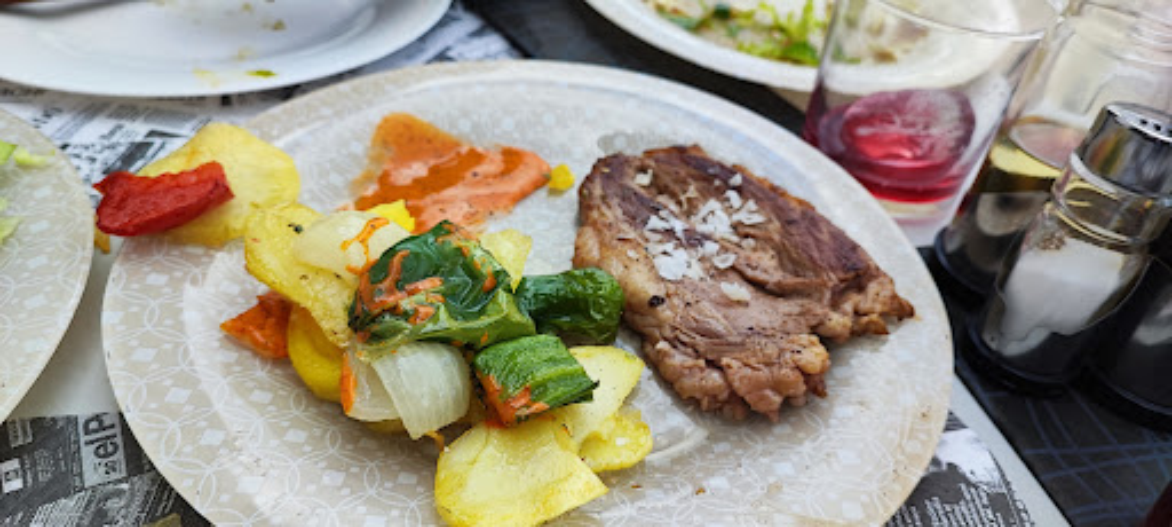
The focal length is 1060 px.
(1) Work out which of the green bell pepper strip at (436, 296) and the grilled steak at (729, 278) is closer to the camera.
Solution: the green bell pepper strip
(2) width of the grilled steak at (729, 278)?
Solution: 79 millimeters
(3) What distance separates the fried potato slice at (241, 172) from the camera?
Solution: 375 millimeters
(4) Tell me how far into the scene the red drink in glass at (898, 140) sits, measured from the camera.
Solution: 469 millimeters
